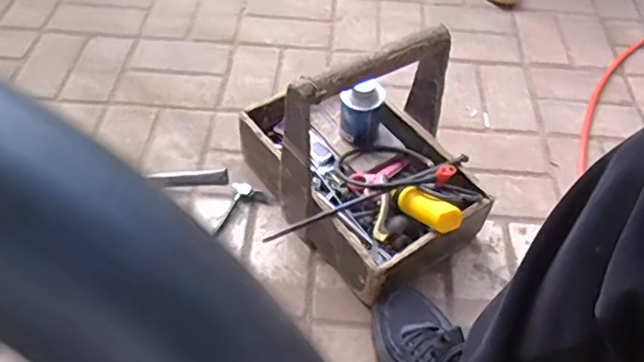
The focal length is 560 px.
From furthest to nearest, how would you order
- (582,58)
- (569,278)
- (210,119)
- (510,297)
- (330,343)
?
(582,58), (210,119), (330,343), (510,297), (569,278)

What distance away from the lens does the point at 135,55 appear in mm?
1083

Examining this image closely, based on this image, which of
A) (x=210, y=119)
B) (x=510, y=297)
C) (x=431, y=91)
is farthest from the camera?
(x=210, y=119)

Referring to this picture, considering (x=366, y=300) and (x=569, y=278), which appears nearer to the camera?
(x=569, y=278)

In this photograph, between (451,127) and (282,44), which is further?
(282,44)

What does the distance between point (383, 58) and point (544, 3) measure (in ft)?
2.370

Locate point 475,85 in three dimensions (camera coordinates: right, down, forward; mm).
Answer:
(297, -185, 1091)

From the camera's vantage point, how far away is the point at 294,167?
0.756 m

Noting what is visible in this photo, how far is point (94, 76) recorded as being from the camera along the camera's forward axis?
3.487 feet

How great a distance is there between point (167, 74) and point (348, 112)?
1.316ft

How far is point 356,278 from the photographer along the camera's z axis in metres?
0.768

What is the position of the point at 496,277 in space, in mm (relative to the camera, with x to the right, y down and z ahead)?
(256, 141, 826)

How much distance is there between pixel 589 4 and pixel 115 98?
1.011m

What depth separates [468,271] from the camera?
2.717ft

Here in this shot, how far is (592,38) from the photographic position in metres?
1.164

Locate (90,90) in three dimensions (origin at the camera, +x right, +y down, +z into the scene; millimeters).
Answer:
(-425, -166, 1042)

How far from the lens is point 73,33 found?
114.5cm

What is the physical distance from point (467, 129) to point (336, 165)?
0.993ft

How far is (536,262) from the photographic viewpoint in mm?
478

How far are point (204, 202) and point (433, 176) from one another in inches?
13.88

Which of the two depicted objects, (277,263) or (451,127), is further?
(451,127)

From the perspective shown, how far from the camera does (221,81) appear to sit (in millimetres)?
1061
